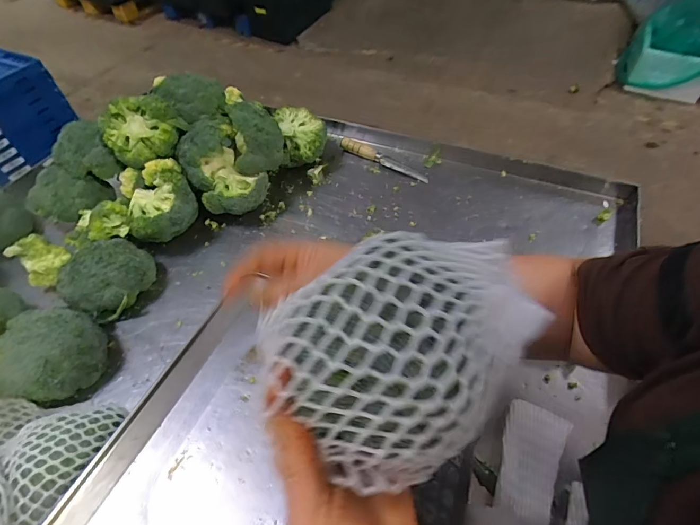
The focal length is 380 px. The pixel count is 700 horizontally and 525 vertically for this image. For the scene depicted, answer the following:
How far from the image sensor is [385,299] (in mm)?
195

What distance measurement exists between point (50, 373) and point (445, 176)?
0.73 m

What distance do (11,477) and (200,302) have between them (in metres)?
0.30

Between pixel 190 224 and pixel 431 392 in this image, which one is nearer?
pixel 431 392

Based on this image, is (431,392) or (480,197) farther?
(480,197)

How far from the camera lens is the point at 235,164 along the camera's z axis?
0.70 meters

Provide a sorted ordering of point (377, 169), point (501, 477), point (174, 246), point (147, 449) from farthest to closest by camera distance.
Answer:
point (377, 169) > point (174, 246) > point (501, 477) > point (147, 449)

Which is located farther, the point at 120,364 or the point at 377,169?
the point at 377,169

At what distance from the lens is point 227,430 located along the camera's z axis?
0.37m

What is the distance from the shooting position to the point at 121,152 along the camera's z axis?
66.4 centimetres

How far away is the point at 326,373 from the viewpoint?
0.634 feet

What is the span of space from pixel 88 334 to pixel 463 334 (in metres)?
0.54

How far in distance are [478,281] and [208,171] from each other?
0.62 meters

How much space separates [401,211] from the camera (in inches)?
28.86

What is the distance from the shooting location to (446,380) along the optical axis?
17.8 centimetres

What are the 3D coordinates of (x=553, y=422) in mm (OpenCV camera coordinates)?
(248, 196, 469)

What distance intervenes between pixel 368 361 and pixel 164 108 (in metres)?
0.66

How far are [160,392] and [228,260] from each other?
316mm

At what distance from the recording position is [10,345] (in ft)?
1.52

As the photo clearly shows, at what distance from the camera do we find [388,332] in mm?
186

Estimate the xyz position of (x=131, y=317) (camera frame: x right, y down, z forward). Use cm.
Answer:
(-34.6, 8.7, 61.0)

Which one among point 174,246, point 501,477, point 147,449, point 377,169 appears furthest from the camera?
point 377,169

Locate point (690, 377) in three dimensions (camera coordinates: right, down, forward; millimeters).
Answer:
(203, 68, 229)
